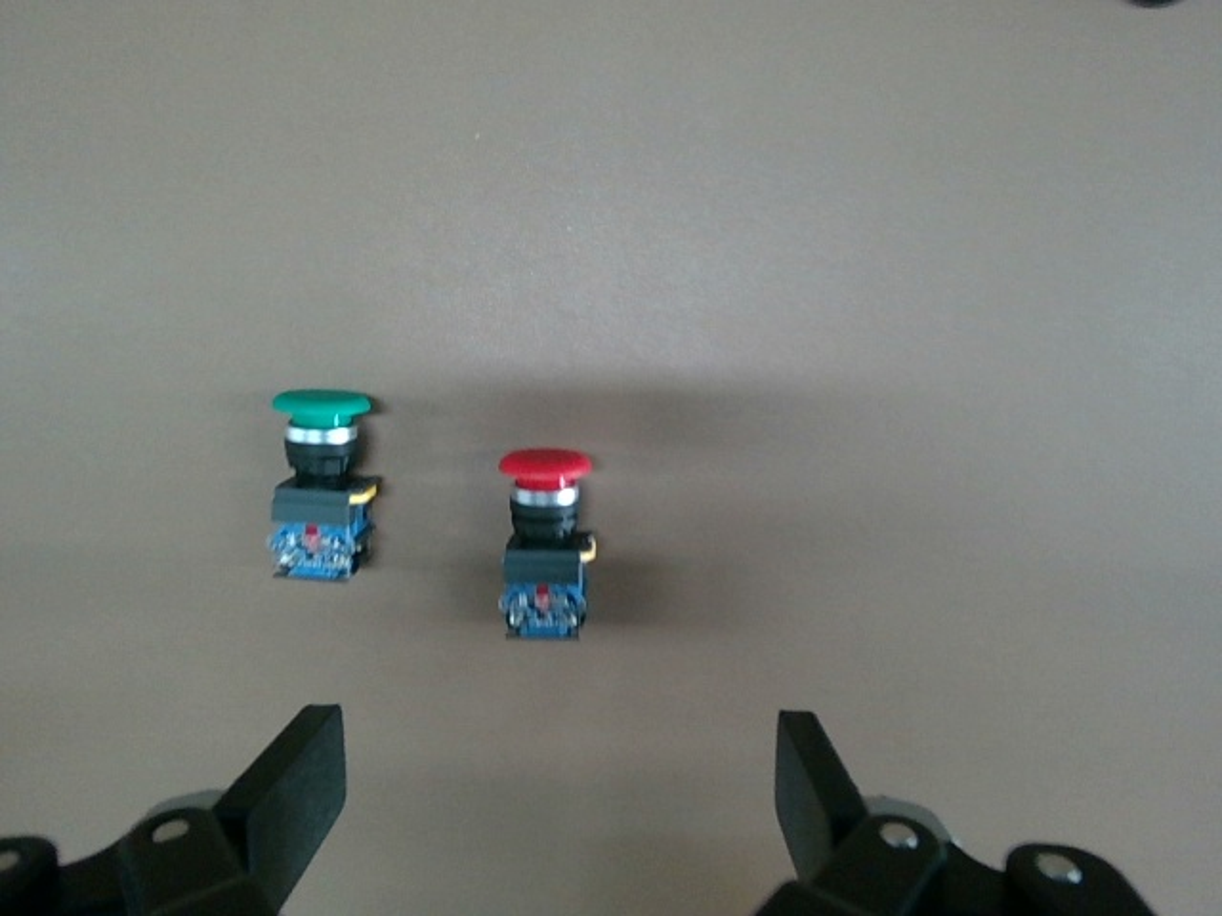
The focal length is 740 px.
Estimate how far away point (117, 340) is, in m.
0.320
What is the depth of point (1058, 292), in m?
0.317
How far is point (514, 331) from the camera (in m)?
0.320
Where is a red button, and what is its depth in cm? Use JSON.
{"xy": [537, 468], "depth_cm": 30.0}
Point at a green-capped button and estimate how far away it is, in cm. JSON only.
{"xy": [316, 409], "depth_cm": 29.6}
